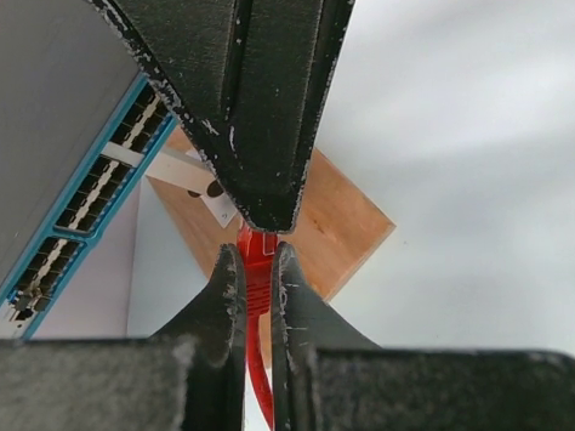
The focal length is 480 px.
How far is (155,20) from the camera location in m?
0.106

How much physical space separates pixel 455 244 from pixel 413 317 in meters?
0.079

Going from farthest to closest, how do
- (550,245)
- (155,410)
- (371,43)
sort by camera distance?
(371,43)
(550,245)
(155,410)

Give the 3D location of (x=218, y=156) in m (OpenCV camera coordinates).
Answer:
(-0.018, -0.015, 0.121)

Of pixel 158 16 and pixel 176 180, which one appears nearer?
pixel 158 16

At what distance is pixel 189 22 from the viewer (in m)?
0.107

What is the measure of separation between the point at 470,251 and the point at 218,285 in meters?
0.375

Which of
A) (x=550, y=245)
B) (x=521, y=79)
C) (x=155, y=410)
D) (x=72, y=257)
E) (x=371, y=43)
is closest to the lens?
(x=155, y=410)

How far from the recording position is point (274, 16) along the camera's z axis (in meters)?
0.110

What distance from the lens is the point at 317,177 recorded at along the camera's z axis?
53.8 cm

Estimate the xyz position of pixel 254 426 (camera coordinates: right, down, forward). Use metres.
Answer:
(-0.007, 0.041, 0.093)

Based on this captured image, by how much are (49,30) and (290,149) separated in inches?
12.66

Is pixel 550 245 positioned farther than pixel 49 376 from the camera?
Yes

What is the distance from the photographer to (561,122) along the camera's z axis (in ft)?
1.364

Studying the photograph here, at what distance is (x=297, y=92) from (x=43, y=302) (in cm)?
28.3

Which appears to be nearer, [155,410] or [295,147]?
[155,410]

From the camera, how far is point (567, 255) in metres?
0.393

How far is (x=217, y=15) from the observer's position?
0.108 m

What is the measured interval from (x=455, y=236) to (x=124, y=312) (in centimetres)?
50.0

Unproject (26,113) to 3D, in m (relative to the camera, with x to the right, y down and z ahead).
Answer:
(-0.195, -0.076, 0.342)

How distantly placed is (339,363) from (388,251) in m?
0.459

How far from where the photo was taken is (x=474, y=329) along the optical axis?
1.378ft

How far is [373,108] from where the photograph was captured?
52.8 centimetres
